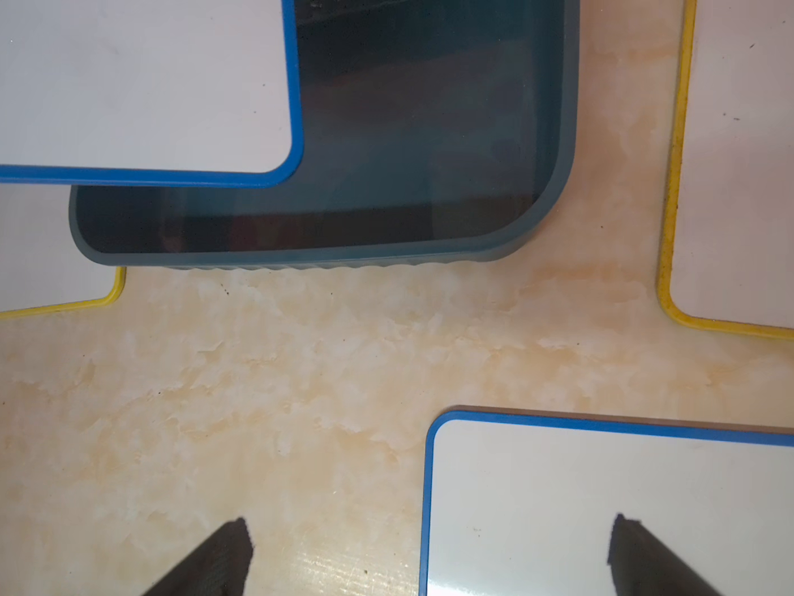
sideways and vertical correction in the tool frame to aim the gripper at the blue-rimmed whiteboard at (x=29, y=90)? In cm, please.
15.4 cm to the left; 10.0 cm up
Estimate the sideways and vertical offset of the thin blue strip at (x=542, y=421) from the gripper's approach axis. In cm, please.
7.4 cm to the right; 6.6 cm down
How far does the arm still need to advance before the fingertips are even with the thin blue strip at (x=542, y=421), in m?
0.130 m
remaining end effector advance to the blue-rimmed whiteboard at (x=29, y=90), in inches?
4.2 in
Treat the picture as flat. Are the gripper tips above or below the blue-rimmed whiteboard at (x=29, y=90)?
below
